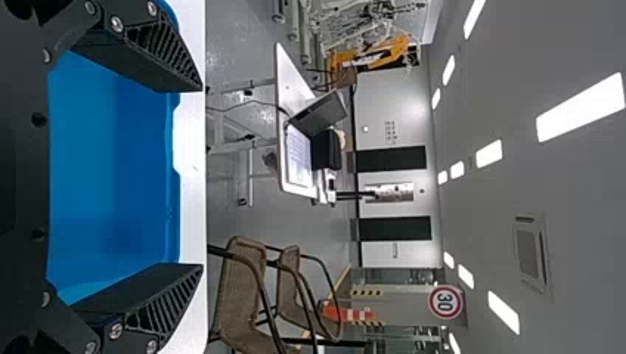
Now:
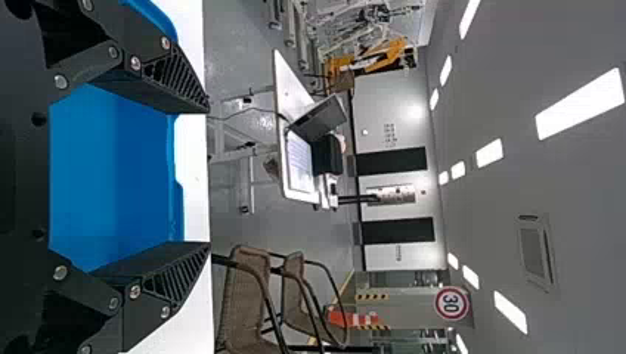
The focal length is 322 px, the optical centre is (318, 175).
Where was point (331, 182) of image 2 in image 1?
[329, 177]
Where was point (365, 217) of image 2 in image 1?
[363, 214]
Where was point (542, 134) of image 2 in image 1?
[542, 137]
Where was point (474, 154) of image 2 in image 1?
[474, 154]
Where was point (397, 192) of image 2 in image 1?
[396, 190]
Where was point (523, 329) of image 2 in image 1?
[515, 330]
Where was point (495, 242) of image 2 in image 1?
[491, 243]
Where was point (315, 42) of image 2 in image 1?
[318, 36]
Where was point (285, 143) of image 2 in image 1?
[285, 137]
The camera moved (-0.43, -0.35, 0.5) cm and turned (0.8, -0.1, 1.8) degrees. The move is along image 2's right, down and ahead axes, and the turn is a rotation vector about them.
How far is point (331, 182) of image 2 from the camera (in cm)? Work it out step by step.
Same point in image 1: (329, 177)
Lens distortion: small
Corrected for the turn = (329, 177) rotated by (-0.8, 0.1, -1.8) degrees = (330, 181)
Parallax in x = 330 - 331 = -1 px, too small to triangulate
Depth by eye ≈ 208.6 cm
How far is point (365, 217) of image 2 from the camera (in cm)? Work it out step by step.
Same point in image 1: (363, 214)
Lens distortion: small
Corrected for the turn = (363, 214) rotated by (-0.8, 0.1, -1.8) degrees = (365, 217)
Parallax in x = 365 - 365 = 0 px, too small to triangulate
Depth by eye ≈ 912.5 cm
